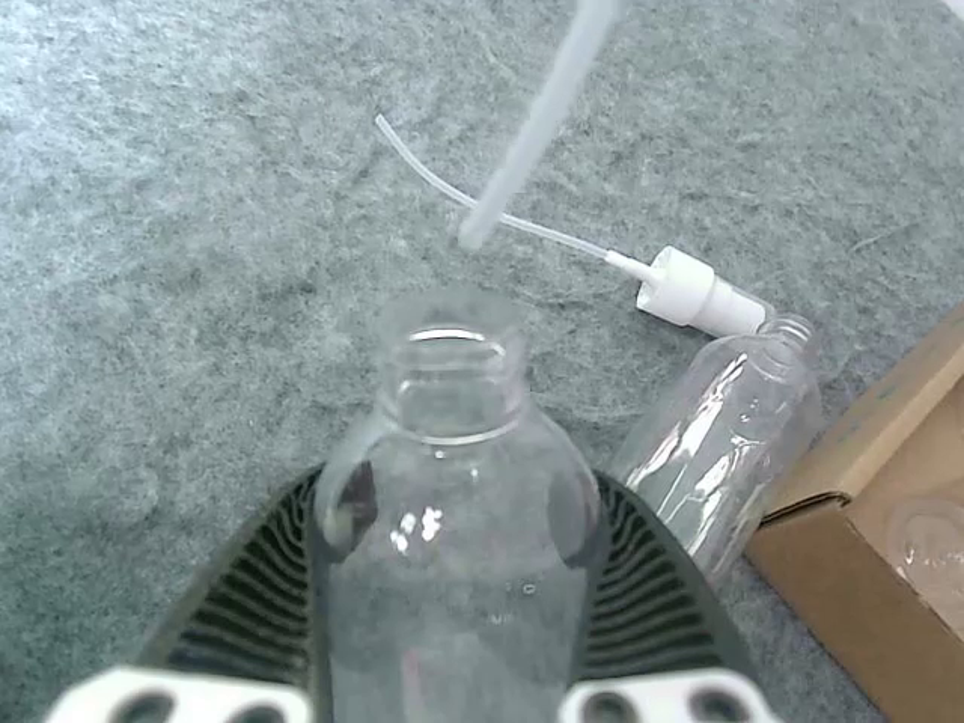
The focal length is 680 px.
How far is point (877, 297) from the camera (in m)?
0.254
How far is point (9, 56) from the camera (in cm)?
22.9
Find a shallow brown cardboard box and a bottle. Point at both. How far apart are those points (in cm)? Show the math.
Shallow brown cardboard box: pixel (892, 451), depth ≈ 16.4 cm
Bottle: pixel (704, 460), depth ≈ 20.9 cm
Gap in the image plane ≈ 3.2 cm
Depth gap = 20.9 - 16.4 = 4.5 cm
Total distance = √(gap in the image plane² + depth gap²) = √(3.2² + 4.5²) = 5.5 cm
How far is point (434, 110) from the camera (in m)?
0.252
